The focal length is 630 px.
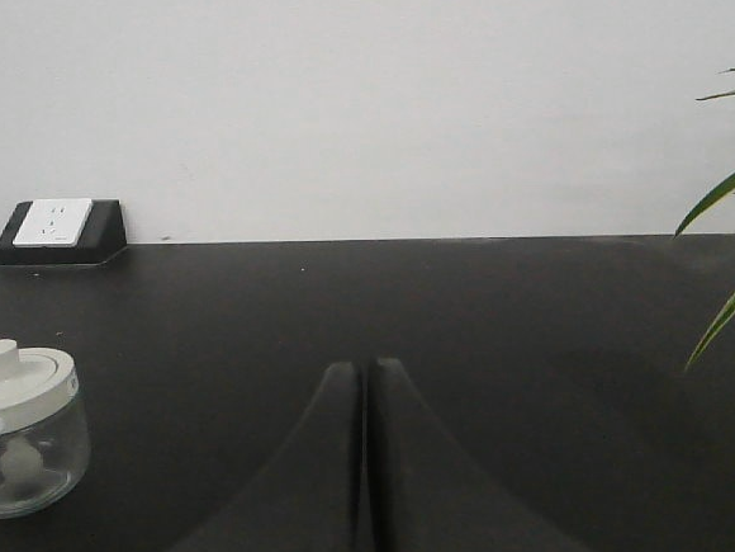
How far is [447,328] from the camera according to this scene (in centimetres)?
62.7

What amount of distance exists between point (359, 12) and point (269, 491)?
2.657 feet

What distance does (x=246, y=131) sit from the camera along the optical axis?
33.94 inches

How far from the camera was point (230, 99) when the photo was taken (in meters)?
0.85

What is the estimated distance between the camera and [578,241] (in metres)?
0.87

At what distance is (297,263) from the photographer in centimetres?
81.5

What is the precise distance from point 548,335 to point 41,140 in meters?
0.73

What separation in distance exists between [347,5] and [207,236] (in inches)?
14.95

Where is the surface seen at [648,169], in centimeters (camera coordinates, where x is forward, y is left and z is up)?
(87.3, -38.9, 14.8)

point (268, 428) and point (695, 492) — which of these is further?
point (268, 428)

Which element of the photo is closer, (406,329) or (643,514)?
(643,514)

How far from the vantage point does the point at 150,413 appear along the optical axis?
1.633ft

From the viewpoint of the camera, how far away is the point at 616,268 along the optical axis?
0.77 m

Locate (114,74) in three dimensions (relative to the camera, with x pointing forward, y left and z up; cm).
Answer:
(84.0, 34.4, 27.5)

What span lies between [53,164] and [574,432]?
78.6 centimetres

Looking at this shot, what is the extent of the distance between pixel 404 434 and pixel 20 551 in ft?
1.22

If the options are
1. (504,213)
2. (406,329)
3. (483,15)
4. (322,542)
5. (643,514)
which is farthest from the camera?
(504,213)

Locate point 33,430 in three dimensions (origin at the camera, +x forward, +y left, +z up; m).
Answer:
(0.370, 0.195, -0.090)

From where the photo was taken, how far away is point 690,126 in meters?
0.85

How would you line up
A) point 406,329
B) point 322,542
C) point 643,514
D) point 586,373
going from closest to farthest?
point 322,542 → point 643,514 → point 586,373 → point 406,329

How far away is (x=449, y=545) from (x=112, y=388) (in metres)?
0.53

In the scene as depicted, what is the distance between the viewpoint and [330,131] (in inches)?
33.76

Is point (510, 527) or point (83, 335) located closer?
point (510, 527)
